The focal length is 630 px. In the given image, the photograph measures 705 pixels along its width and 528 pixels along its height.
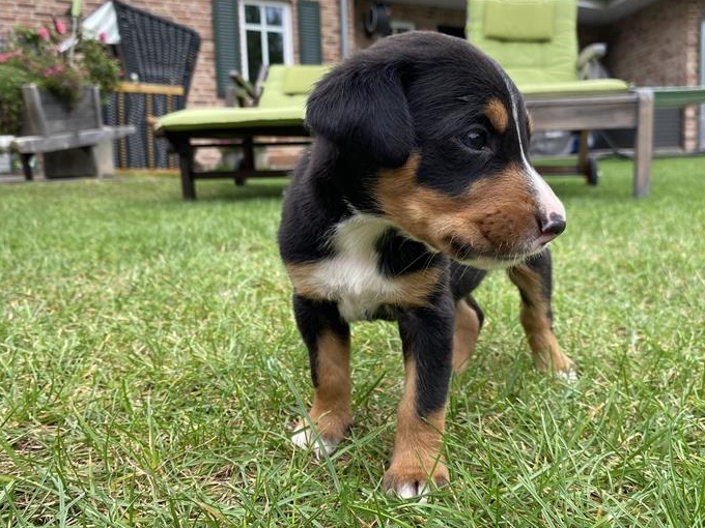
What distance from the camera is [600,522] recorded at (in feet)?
3.67

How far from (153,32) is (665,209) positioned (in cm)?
841

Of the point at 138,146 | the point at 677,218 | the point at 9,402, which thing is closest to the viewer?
the point at 9,402

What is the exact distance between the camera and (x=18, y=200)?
21.4ft

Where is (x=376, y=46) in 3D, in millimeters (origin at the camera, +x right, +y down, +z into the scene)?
(59, -526, 1507)

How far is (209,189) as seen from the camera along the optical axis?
8.46m

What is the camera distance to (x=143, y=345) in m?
2.19

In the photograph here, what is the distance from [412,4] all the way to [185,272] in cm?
1342

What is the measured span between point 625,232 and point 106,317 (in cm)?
335

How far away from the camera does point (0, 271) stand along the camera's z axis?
10.4ft

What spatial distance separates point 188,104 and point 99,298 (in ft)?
32.1

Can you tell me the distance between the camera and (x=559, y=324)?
2.48m

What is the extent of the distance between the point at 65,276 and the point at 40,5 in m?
9.13

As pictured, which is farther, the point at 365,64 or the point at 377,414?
the point at 377,414

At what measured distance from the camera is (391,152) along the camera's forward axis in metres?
1.34

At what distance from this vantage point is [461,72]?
1407 mm

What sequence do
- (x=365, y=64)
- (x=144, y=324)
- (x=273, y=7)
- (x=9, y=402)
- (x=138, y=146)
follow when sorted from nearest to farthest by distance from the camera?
(x=365, y=64) → (x=9, y=402) → (x=144, y=324) → (x=138, y=146) → (x=273, y=7)

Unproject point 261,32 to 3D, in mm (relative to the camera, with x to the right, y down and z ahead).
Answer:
(-1824, -4661, 12594)

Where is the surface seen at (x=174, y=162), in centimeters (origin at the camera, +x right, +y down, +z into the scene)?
(-309, -178, 1098)

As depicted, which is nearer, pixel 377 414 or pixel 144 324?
pixel 377 414

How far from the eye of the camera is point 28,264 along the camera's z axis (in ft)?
11.0

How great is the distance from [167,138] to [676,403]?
6.15 metres

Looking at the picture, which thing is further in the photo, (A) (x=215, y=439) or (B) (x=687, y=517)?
(A) (x=215, y=439)
